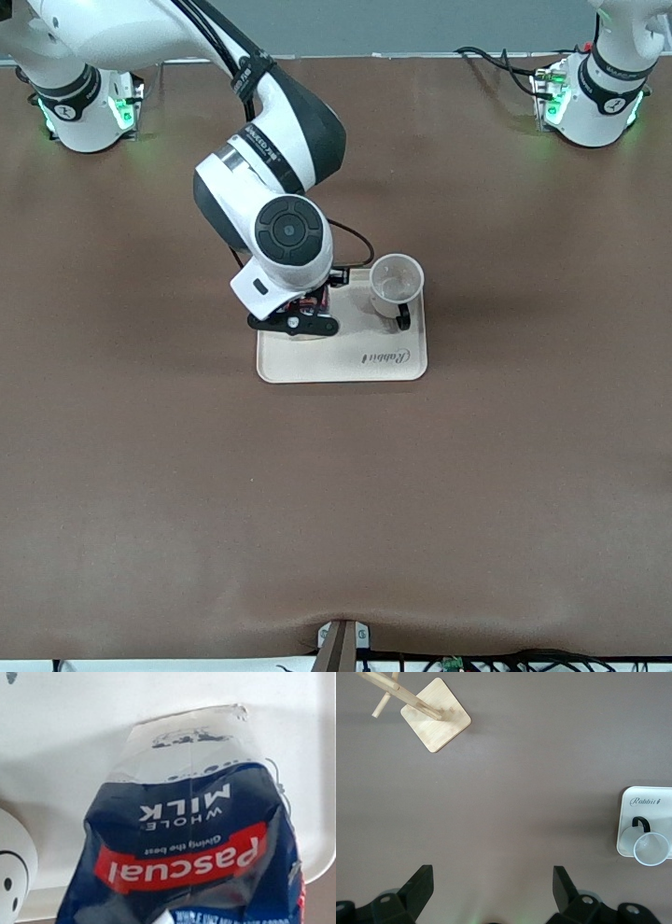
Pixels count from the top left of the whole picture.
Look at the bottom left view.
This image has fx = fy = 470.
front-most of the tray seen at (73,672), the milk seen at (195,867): the milk
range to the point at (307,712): 11.5 inches
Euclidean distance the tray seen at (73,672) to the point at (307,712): 5.8 inches
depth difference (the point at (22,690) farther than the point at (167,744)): 2.9 inches
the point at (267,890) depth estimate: 4.6 inches
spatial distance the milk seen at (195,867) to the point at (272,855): 0.9 inches
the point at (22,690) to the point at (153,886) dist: 8.2 inches
